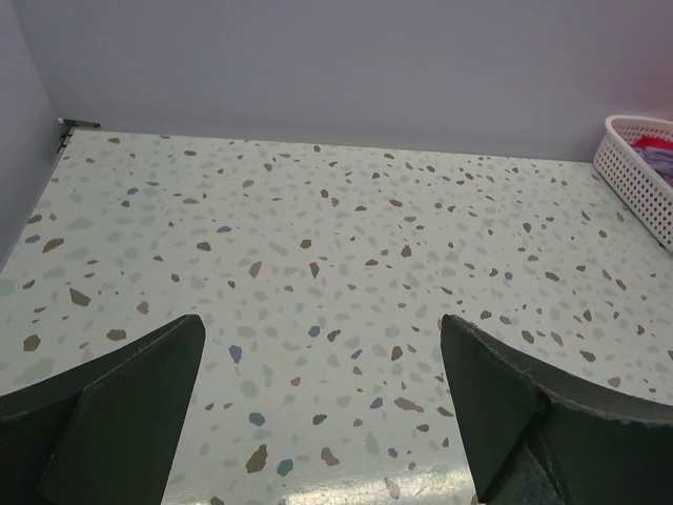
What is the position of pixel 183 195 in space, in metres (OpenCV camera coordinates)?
(-0.225, -0.086, 0.575)

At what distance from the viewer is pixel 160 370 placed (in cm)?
11.1

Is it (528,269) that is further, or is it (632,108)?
(632,108)

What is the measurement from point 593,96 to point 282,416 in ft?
2.61

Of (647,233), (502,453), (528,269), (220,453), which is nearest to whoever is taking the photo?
(502,453)

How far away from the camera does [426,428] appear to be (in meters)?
0.41

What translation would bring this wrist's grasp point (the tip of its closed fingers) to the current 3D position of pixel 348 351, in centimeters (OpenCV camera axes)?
(1.4, 8.1, 30.5)

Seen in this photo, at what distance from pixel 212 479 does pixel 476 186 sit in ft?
1.93

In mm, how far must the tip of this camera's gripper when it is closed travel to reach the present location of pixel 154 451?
65

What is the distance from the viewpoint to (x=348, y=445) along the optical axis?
38.6 centimetres

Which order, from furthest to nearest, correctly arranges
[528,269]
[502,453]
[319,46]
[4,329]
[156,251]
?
[319,46]
[528,269]
[156,251]
[4,329]
[502,453]

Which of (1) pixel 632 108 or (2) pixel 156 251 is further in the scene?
(1) pixel 632 108

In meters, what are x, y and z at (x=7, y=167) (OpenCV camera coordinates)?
(-0.430, -0.113, 0.519)

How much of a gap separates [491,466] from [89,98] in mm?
751

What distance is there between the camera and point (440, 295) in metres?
0.53

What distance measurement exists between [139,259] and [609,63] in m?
0.83

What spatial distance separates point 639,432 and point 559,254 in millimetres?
649

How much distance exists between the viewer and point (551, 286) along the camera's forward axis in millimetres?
578

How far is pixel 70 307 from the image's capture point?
0.43 metres

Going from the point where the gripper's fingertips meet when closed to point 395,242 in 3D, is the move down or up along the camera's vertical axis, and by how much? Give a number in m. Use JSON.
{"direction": "up", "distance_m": 0.044}

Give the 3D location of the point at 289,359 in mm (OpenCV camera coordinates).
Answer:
(-57, 109, 435)

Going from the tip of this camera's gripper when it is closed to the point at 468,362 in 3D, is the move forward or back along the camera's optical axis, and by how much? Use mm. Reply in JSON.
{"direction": "back", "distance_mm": 30}

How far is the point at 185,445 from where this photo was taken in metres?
0.36

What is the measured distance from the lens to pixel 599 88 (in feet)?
2.49

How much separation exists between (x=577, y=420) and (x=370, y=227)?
53.4 cm

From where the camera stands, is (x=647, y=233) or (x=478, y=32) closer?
(x=478, y=32)

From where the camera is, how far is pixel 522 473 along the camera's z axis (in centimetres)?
8.5
